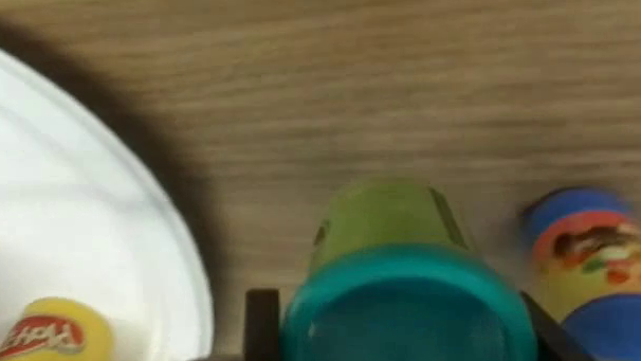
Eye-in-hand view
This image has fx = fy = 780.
### Please tell me the depth of the surface at (257, 16) as seen from the camera. I need it in centimeters. Reply in plain English.
Roughly 22 centimetres from the viewpoint.

### Where along the depth axis is the surface at (622, 240), counting from the camera? I need it in centimeters. Reply in plain English.
23 centimetres from the camera.

### What is the distance between the camera and the surface at (437, 47)? I need it in centimeters. Reply in plain English.
The surface at (437, 47) sits about 23 centimetres away.

### What's the camera's distance to the surface at (596, 91)? I need it in centimeters. Reply in plain English.
The depth is 23 centimetres.

### Distance between the surface at (390, 31) and the surface at (259, 249) please
I need it in centimeters. Reply in plain English.
~9 centimetres

### Distance of the surface at (390, 31) from the lens? I need it in centimeters. Reply in plain English.
Approximately 23 centimetres.

### Along the viewing direction, how far away is the surface at (259, 249)? I need it in centimeters. Reply in plain English.
The depth is 27 centimetres.

